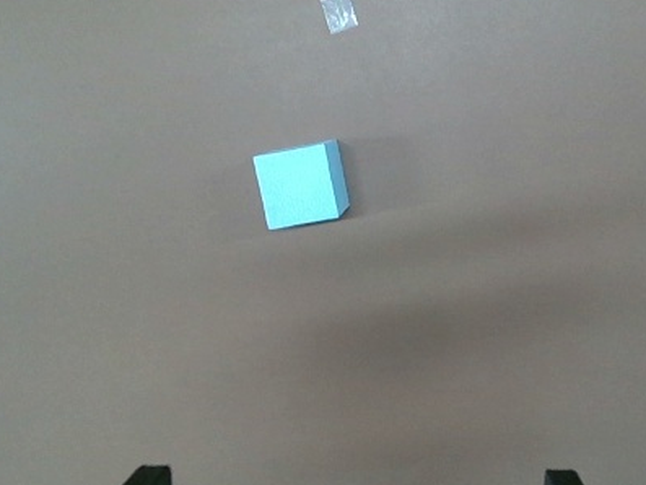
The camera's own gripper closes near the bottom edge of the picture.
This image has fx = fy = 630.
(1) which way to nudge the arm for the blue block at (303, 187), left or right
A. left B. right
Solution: A.
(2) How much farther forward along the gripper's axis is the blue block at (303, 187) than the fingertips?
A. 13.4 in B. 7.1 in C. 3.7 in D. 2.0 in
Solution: A.
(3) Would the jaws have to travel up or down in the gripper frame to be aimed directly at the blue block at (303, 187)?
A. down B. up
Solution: B.
